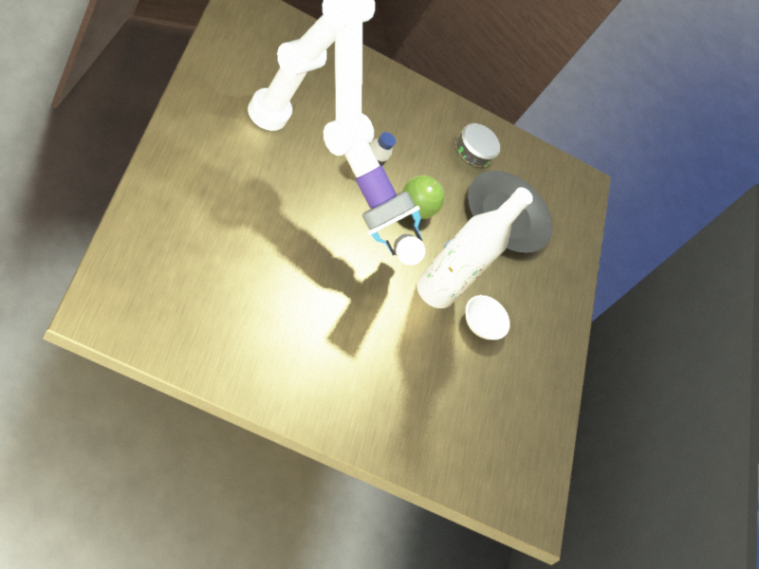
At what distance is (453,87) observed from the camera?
3.308 m

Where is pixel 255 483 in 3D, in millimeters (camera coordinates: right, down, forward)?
(-261, 419, 2550)

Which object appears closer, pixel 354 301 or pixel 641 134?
pixel 354 301

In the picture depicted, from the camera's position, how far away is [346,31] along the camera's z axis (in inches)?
75.85

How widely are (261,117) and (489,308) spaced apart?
0.528 m

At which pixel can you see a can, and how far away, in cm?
(477, 144), 233.5 cm

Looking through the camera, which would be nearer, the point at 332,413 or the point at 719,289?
the point at 332,413

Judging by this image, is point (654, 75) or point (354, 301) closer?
point (354, 301)

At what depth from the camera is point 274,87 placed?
210.2 cm

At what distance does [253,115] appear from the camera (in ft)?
7.038

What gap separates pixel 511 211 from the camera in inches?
76.06

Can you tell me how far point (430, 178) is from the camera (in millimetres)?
2181

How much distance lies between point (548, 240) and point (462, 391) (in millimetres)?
412

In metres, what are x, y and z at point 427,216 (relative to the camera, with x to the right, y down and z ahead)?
(0.086, -0.122, 2.183)

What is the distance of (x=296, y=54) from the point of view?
2.016 metres

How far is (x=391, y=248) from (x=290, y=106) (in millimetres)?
346

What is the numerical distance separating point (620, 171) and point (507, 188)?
1.362 metres

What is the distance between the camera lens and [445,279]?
6.766ft
